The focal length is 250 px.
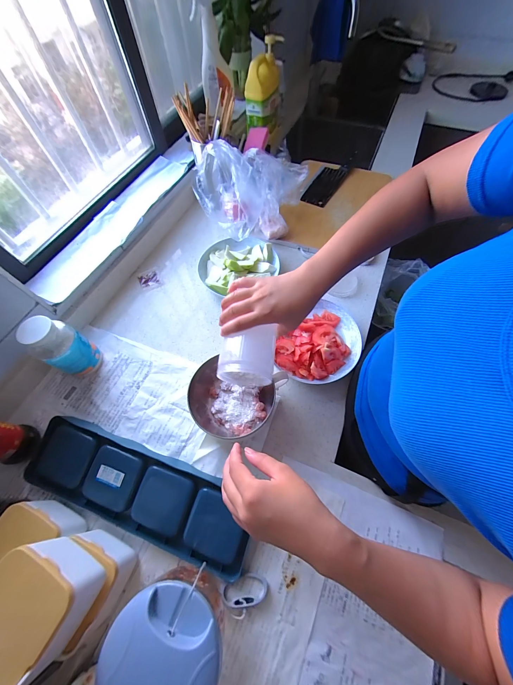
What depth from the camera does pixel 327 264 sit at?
32.9 cm

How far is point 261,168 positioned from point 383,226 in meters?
0.403

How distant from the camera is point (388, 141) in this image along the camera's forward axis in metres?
1.013

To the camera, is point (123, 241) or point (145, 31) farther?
point (145, 31)

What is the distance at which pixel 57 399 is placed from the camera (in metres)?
0.506

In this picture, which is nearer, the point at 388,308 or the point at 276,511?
the point at 276,511

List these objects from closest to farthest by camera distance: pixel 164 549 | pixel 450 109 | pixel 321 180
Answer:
pixel 164 549 < pixel 321 180 < pixel 450 109

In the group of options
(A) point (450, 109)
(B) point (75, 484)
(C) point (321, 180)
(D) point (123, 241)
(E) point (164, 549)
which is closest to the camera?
(E) point (164, 549)

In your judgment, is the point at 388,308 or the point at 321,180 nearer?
the point at 388,308

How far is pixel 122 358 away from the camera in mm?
541

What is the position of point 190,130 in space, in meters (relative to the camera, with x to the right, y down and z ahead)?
(-0.156, -0.498, 0.598)

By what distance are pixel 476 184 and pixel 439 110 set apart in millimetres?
1262

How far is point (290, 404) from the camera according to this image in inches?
19.36

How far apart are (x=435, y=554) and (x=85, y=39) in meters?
1.205

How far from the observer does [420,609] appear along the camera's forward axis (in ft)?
0.737

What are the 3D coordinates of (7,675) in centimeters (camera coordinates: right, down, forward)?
(-22.6, 30.3, 23.1)

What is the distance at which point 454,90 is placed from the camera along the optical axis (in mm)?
1080

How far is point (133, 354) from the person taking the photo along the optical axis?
1.787ft

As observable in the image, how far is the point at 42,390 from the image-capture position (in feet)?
1.686

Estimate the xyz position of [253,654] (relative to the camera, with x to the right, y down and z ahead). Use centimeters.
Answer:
(-0.4, 41.7, 33.9)

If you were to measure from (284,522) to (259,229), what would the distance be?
0.642 metres

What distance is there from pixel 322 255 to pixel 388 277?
499 mm

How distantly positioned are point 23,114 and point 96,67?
21.2 cm
